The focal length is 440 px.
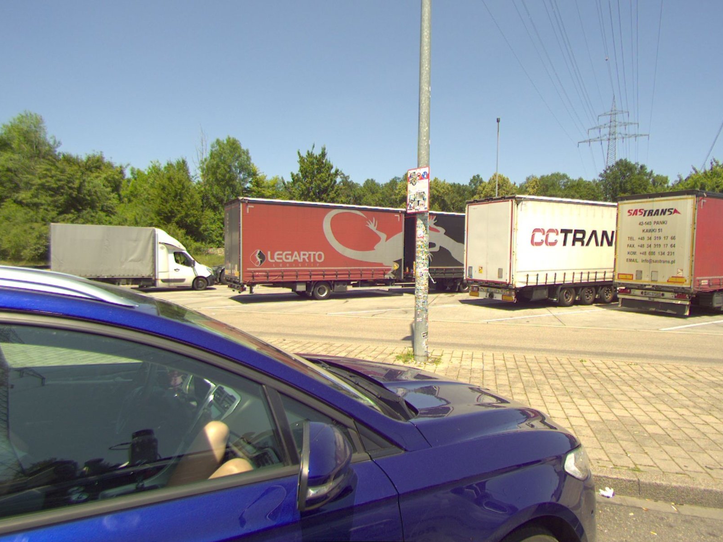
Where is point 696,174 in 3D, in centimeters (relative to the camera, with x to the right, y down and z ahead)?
(2788, -771, 3697)

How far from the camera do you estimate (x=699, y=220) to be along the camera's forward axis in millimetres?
14347

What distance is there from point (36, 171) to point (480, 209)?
38374 millimetres

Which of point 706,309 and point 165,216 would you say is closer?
point 706,309

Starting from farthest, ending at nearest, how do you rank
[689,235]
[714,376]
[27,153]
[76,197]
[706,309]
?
1. [27,153]
2. [76,197]
3. [706,309]
4. [689,235]
5. [714,376]

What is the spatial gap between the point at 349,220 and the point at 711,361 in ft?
48.2

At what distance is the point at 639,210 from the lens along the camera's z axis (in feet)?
51.0

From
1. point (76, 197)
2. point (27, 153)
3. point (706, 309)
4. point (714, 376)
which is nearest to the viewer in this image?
point (714, 376)

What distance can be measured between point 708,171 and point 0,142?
6546cm

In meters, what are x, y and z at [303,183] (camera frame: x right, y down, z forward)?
(-5.62, -8.24, 43.43)

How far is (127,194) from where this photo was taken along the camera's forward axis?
43.4 metres

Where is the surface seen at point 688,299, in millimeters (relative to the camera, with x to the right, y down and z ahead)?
(14003, 1173, 18983)

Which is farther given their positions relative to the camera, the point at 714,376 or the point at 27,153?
the point at 27,153

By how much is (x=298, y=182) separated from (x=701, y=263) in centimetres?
3462

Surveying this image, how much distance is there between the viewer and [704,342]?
9.47m

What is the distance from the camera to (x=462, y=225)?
17.9 m

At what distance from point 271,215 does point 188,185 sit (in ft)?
73.2

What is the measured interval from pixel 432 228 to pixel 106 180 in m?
36.5

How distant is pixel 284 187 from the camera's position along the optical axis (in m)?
46.2

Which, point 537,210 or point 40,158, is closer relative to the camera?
point 537,210

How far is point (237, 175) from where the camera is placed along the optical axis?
41.5 m

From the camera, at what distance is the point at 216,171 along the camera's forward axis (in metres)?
40.3

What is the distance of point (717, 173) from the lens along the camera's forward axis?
3753 cm
